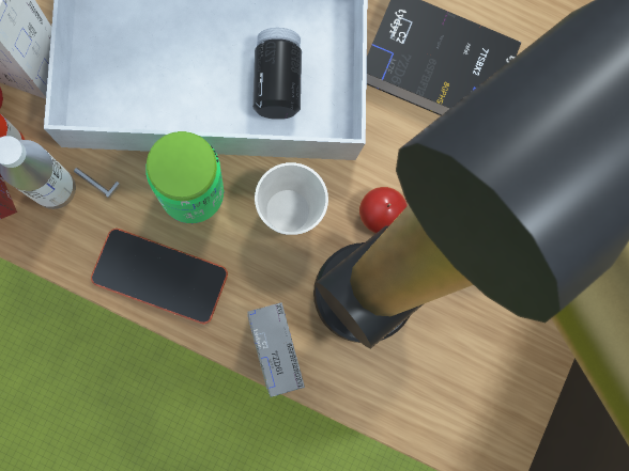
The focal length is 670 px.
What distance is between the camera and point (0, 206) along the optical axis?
790 mm

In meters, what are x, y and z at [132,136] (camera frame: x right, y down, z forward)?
(-0.219, -0.119, 0.803)

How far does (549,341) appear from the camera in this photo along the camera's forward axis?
875 millimetres

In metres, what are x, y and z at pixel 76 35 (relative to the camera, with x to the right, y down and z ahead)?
(-0.311, -0.261, 0.877)

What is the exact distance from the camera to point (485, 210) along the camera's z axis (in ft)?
0.85

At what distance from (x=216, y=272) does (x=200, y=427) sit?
96.6 cm

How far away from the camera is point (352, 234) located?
0.87 meters

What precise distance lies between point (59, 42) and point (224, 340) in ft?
1.37

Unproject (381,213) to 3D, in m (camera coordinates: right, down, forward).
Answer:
(0.081, -0.027, 0.825)

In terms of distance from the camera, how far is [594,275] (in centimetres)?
26.3

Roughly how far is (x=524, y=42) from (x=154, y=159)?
541 millimetres

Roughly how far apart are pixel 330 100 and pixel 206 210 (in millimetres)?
230

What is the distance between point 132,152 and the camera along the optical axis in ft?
2.83

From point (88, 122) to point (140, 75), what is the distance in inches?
3.61

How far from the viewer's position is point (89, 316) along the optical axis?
1700 millimetres

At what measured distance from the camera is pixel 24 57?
29.83 inches

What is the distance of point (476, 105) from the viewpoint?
0.27 m
